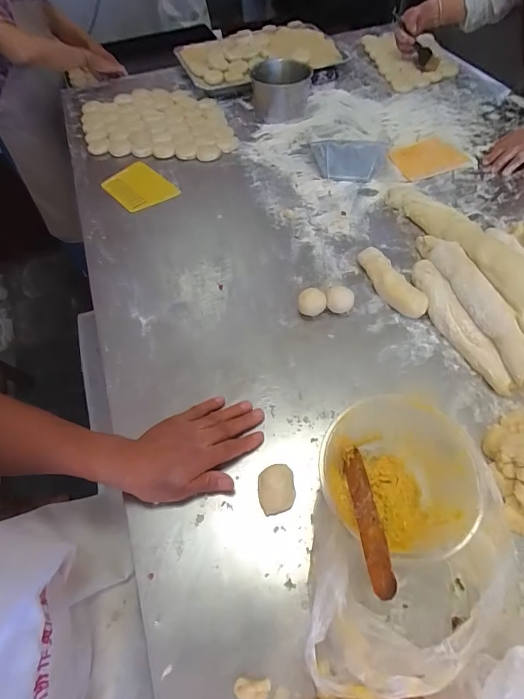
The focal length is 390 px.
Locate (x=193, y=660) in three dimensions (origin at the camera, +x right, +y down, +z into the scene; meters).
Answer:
(-0.069, 0.315, 0.392)

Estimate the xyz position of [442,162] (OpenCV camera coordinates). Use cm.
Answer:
(40.6, -42.1, 86.9)

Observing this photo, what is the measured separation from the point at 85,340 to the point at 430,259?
146.4 cm

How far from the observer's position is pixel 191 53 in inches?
44.59

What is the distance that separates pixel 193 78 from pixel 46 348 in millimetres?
1318

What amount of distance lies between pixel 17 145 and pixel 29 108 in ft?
0.51

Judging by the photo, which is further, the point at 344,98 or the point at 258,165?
the point at 344,98

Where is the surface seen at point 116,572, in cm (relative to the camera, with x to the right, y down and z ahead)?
(-18.1, 27.6, 48.0)

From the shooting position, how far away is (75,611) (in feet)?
1.40

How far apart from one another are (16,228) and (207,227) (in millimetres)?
1338

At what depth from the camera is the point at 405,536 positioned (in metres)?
0.42

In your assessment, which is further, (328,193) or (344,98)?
(344,98)

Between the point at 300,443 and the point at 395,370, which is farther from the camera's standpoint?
the point at 395,370

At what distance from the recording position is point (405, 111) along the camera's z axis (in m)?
1.03

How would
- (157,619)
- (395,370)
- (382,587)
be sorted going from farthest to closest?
1. (395,370)
2. (157,619)
3. (382,587)

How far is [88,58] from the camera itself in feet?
3.92

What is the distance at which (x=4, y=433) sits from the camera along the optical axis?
0.43 meters

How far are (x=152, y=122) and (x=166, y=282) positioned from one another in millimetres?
581

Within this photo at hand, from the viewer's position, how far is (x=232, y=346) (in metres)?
0.61

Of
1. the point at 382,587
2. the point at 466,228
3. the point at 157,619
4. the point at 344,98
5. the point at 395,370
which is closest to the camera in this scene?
the point at 382,587

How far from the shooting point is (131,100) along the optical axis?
1039mm

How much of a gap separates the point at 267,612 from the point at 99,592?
211 millimetres

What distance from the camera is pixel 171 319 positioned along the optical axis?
2.110ft
